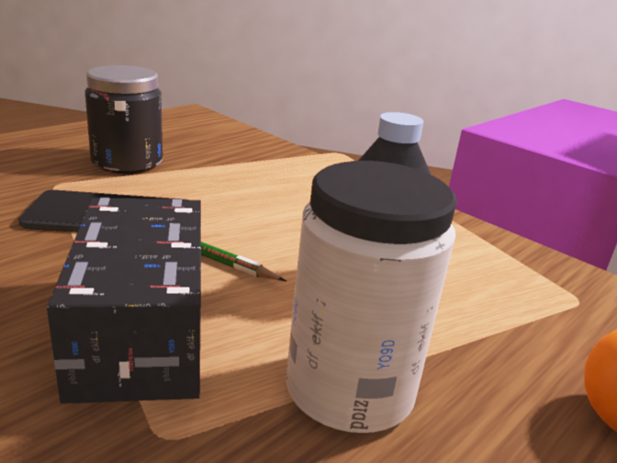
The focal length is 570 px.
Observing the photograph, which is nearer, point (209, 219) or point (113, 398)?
point (113, 398)

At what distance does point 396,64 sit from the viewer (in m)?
2.69

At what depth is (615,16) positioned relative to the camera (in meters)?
2.42

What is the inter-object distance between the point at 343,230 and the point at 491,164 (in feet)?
4.91

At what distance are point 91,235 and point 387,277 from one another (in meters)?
0.19

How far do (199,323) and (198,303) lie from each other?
0.041ft

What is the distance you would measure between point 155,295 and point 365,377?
118 millimetres

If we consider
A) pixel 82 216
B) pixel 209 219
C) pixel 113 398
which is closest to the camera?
pixel 113 398

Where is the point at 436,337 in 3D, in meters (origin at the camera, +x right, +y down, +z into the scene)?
(0.090, 0.075, 0.403)

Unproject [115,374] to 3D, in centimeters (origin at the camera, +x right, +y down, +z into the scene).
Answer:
(-10.6, 7.8, 30.8)

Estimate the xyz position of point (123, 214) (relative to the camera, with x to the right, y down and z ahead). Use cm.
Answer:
(-12.4, -1.1, 37.8)

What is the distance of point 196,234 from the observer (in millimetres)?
363

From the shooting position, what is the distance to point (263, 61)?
9.237ft

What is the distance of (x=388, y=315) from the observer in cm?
27.4

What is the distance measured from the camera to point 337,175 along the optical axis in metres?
0.29

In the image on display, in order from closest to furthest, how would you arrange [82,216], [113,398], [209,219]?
[113,398]
[82,216]
[209,219]

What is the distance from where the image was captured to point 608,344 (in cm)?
33.0

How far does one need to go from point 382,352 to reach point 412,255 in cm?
5.5

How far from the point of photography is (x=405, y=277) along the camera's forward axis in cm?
26.6

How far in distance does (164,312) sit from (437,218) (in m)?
0.15

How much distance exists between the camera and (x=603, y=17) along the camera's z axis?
2.44 m
